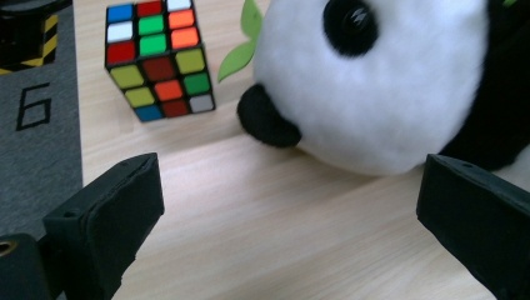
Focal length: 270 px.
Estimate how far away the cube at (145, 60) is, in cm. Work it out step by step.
True size ≈ 5.5 cm
Edges: (105, 68), (204, 50)
Size in pixels = √((204 - 105)² + (68 - 50)²) = 101 px
Distance = focal length × true size / size in pixels = 270 × 5.5 / 101 = 14.7 cm
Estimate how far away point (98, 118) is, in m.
0.198
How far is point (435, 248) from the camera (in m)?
0.156
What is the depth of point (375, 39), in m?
0.105
